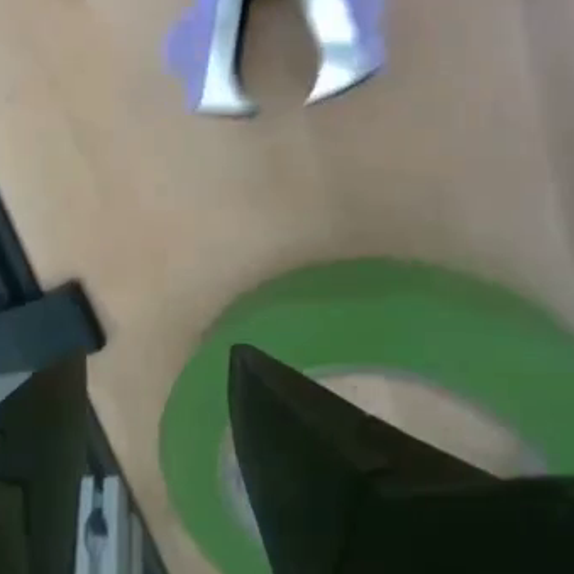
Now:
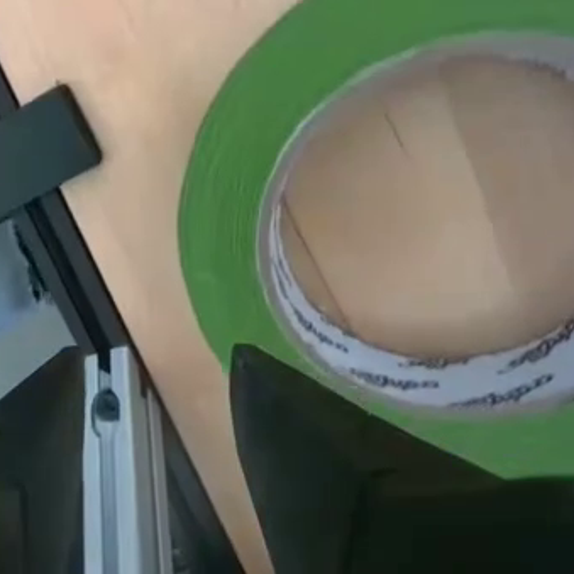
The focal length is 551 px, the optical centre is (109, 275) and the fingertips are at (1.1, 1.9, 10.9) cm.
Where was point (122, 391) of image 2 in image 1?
[111, 515]
